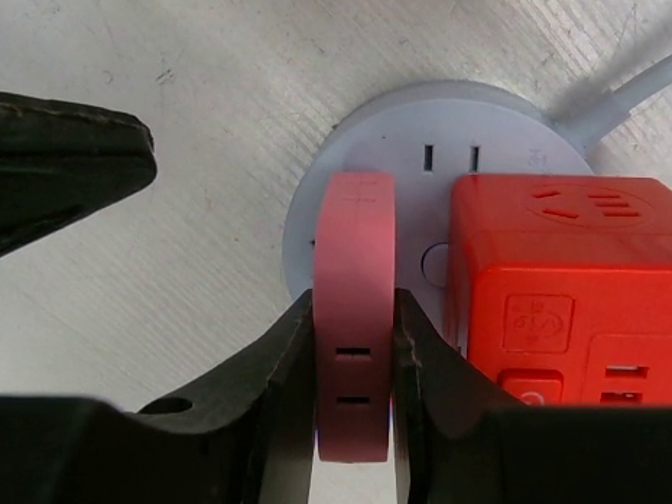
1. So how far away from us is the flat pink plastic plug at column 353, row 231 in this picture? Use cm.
11.6cm.
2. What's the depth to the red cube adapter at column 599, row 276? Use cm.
10.0cm, roughly.
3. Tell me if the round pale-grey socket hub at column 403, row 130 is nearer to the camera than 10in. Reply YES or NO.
YES
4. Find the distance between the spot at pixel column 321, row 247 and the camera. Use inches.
It's about 4.5in away.
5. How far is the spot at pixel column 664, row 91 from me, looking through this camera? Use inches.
About 6.5in.
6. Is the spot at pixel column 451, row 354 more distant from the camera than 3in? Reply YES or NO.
YES
